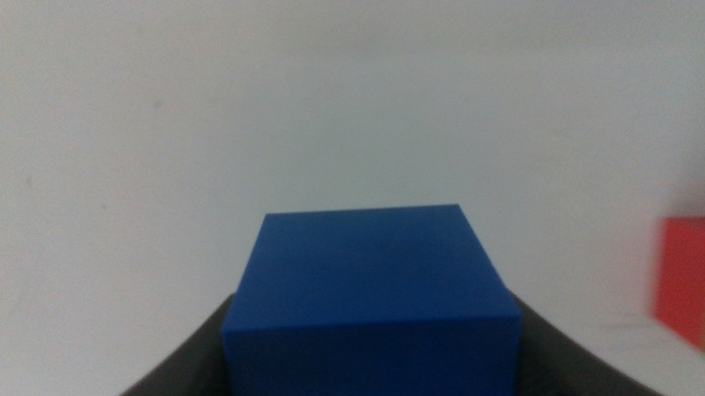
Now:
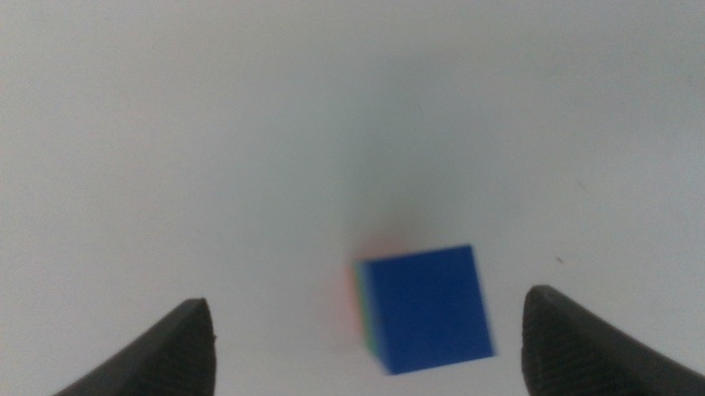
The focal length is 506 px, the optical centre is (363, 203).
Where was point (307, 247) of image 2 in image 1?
[598, 160]
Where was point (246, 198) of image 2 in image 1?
[515, 71]
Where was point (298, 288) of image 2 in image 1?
[574, 220]
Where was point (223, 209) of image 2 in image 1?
[478, 86]
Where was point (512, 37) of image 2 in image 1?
out of view
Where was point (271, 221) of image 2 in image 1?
[549, 114]
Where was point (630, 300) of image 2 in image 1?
out of view
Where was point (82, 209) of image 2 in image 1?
[268, 62]
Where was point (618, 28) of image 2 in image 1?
out of view
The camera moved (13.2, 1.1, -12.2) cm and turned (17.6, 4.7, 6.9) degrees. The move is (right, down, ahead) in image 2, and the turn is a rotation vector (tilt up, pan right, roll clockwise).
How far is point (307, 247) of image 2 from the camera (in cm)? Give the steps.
In image 1: (598, 160)
Lens distortion: small
Corrected for the turn = (598, 160) rotated by (-17.6, -4.7, -6.9) degrees = (554, 291)
Parallax in x = 554 − 307 = 247 px
Pixels from centre = 554 − 363 = 191 px
Depth = (focal length × move right − pixels from centre × move ahead) ÷ parallax = (506 × 13.2 − 191 × (-12.2)) ÷ 247 = (6679.2 − (-2330.2)) ÷ 247 = 9009.4 ÷ 247 = 36.5 cm
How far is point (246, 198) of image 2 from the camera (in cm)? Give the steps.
In image 1: (515, 71)
Lens distortion: small
Corrected for the turn = (515, 71) rotated by (-17.6, -4.7, -6.9) degrees = (459, 216)
Parallax in x = 459 − 246 = 213 px
Pixels from centre = 459 − 363 = 96 px
Depth = (focal length × move right − pixels from centre × move ahead) ÷ parallax = (506 × 13.2 − 96 × (-12.2)) ÷ 213 = (6679.2 − (-1171.2)) ÷ 213 = 7850.4 ÷ 213 = 36.9 cm
